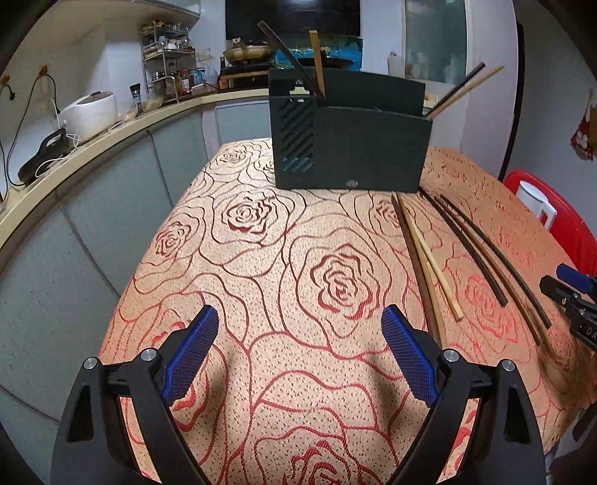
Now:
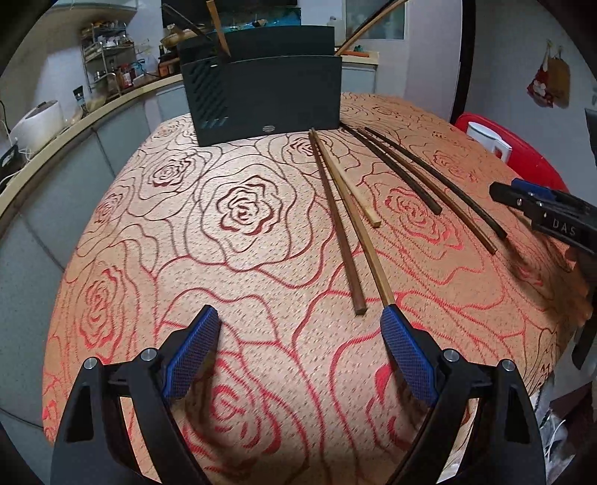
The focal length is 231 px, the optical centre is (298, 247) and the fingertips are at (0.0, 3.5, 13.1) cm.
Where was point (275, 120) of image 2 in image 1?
[360, 176]
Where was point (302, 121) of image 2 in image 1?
[384, 181]
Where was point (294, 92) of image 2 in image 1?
[384, 151]
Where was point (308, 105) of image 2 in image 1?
[395, 166]
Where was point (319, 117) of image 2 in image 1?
[402, 180]
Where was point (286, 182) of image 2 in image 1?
[379, 258]
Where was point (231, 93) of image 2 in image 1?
[320, 138]
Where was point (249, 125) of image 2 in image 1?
[333, 176]
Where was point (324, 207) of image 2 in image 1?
[417, 295]
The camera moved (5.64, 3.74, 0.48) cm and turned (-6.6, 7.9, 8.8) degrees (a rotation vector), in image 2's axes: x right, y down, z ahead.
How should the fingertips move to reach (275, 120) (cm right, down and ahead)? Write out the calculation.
In image 1: (360, 176)
Lens distortion: too large to triangulate
Depth by eye ≈ 27.8 cm
Right of the camera ≈ -3.0 cm
Down from the camera ≈ -17.3 cm
Offset = (right, down, depth) − fingertips = (-3.0, -17.3, 27.8) − (0.0, 3.5, 13.1) = (-3.0, -20.8, 14.7) cm
Between the fingers? no
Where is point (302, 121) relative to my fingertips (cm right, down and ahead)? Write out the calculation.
In image 1: (384, 181)
Lens distortion: too large to triangulate
Depth by eye ≈ 28.7 cm
Right of the camera ≈ 0.5 cm
Down from the camera ≈ -17.5 cm
Offset = (right, down, depth) − fingertips = (0.5, -17.5, 28.7) − (0.0, 3.5, 13.1) = (0.5, -21.0, 15.6) cm
Between the fingers? no
